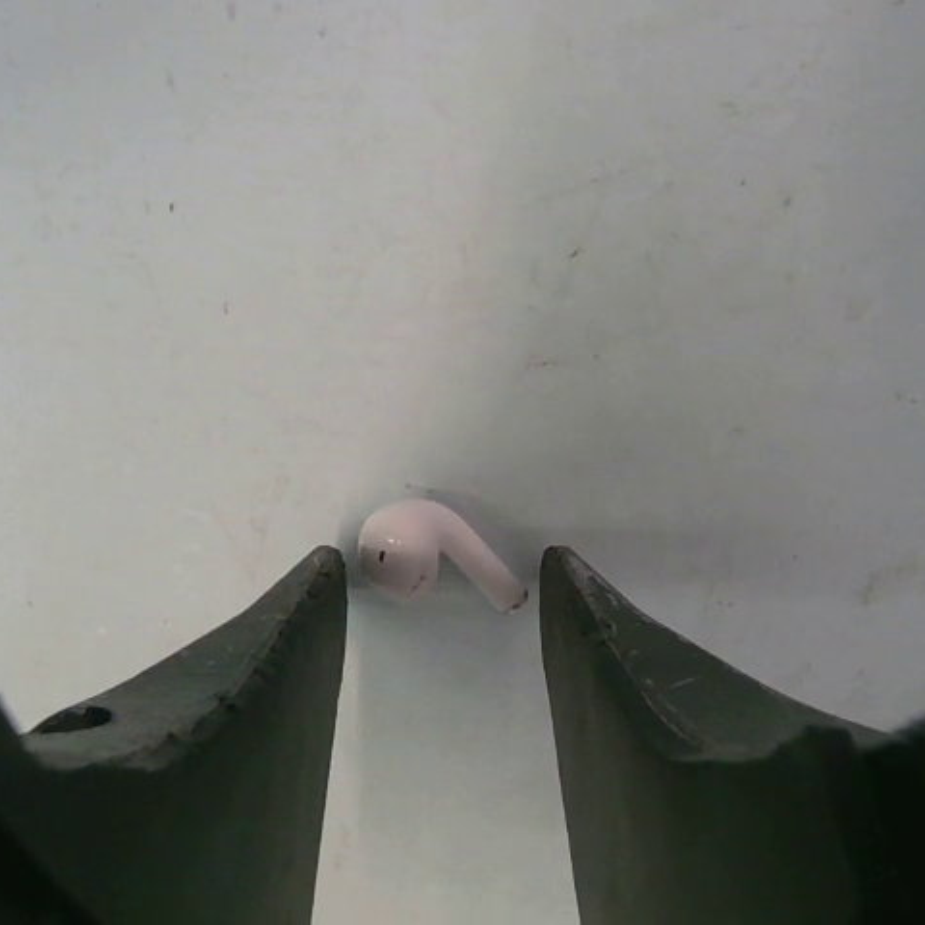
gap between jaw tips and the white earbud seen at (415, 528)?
0.8 centimetres

